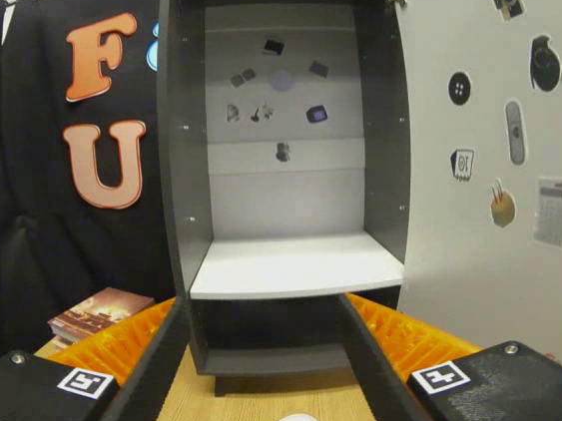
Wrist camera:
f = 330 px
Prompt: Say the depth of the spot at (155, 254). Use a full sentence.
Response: The spot at (155, 254) sits 91.8 centimetres from the camera.

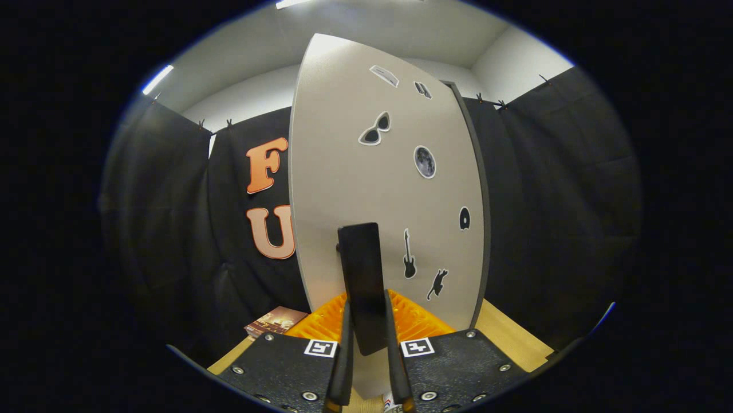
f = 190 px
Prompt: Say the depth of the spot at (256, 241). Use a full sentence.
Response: The spot at (256, 241) sits 81.8 centimetres from the camera.

